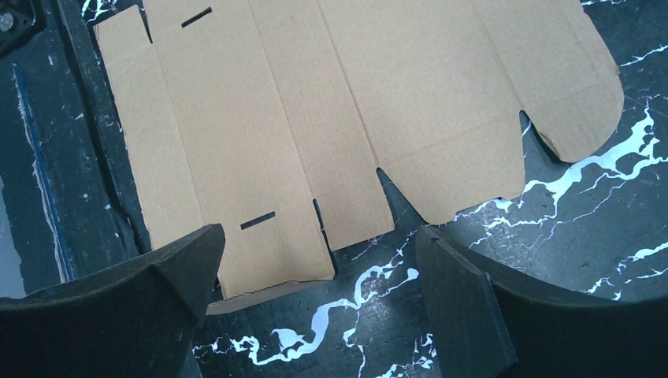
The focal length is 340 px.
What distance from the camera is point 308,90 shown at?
244mm

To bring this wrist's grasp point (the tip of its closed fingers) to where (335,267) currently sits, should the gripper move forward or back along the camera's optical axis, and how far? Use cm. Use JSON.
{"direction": "forward", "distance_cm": 7.9}

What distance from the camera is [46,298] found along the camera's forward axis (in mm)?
69

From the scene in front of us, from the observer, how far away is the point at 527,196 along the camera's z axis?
0.197 metres

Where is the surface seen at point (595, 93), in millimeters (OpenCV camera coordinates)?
(147, -56, 190)

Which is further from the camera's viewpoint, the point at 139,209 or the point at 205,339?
the point at 139,209

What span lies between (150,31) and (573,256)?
14.08 inches

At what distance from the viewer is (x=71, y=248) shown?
306 millimetres

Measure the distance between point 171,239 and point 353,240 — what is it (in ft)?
0.489

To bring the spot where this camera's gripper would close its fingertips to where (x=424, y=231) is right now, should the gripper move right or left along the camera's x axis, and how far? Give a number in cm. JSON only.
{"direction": "right", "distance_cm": 4.4}

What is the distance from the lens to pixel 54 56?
0.336 meters

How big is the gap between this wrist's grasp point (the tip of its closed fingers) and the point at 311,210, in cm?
8.7

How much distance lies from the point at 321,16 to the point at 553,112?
16.6cm

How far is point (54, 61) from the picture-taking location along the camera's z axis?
33.6cm

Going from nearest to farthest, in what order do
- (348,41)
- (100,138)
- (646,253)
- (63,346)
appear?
1. (63,346)
2. (646,253)
3. (348,41)
4. (100,138)

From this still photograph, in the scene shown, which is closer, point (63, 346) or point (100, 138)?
point (63, 346)

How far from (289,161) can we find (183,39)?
14.5 centimetres

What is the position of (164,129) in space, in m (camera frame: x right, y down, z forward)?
(-0.140, -0.052, 0.280)

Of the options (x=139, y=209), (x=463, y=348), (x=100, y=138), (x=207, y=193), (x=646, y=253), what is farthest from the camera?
(x=100, y=138)

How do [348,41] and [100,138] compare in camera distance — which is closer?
[348,41]

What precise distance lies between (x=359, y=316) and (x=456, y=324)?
0.422ft

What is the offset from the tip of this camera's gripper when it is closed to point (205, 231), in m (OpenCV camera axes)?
(-0.042, -0.003, -0.017)

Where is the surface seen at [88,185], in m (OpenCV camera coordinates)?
(-0.224, -0.006, 0.308)

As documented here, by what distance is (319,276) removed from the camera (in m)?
0.230

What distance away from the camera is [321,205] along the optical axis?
234 mm

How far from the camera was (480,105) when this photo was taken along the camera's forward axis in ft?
0.684

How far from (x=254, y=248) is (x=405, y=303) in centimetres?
11.2
